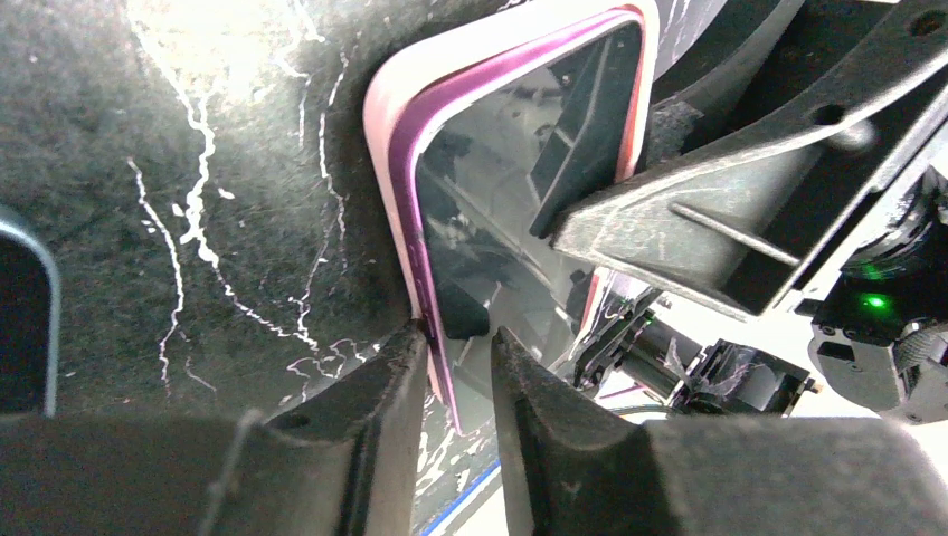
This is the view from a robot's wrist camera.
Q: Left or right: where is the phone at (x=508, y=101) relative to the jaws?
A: right
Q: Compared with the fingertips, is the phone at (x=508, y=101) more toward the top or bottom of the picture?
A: top
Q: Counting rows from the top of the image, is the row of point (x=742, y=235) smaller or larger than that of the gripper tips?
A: smaller
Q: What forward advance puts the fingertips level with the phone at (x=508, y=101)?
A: ~0.013 meters
